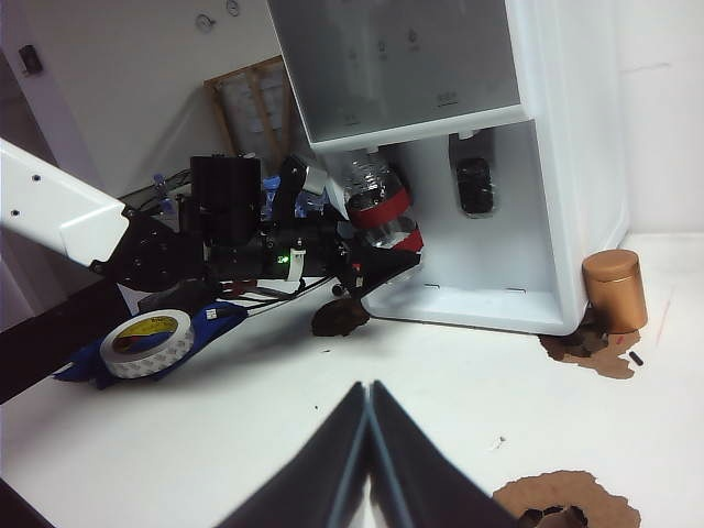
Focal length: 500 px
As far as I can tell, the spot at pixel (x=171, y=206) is 83 inches from the camera.
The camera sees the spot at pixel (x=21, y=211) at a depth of 16 inches.
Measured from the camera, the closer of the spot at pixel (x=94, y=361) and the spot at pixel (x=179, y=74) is the spot at pixel (x=94, y=361).
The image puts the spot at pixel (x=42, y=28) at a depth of 81 inches.
